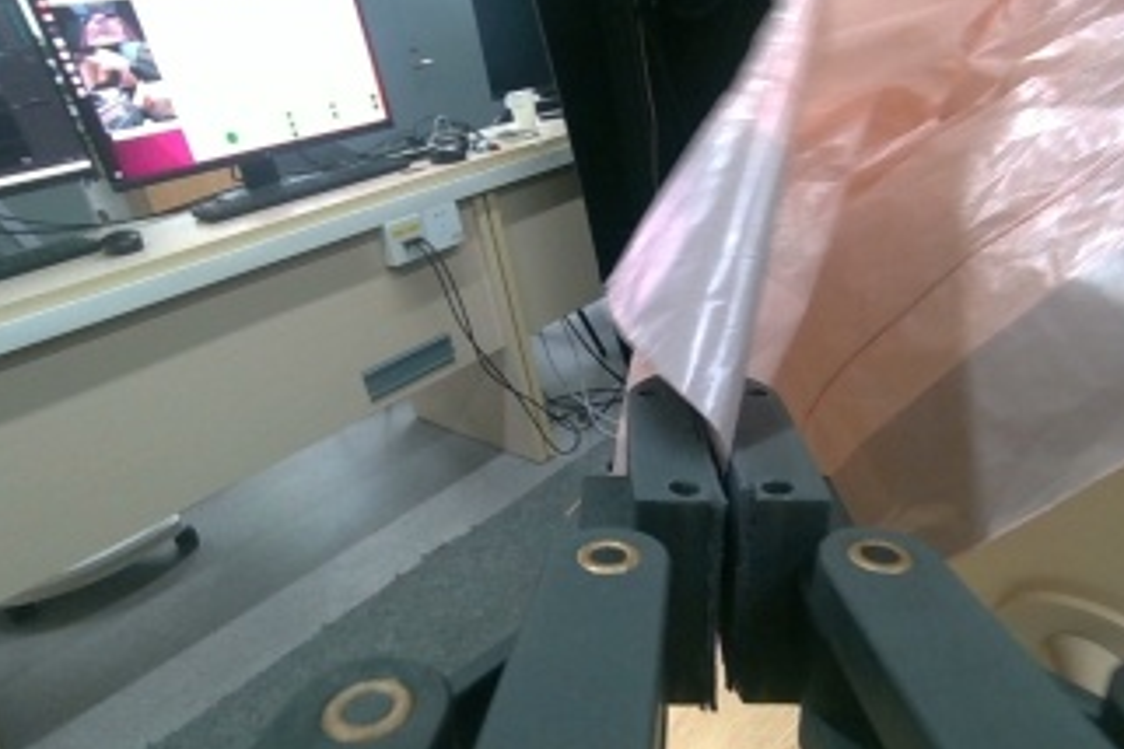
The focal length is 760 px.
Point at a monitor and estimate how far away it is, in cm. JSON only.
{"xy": [215, 68], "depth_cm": 149.6}
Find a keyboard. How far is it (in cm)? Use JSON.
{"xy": [243, 201], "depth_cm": 148.5}
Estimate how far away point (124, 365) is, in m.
1.180
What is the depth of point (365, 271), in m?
1.443
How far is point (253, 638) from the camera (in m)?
1.442
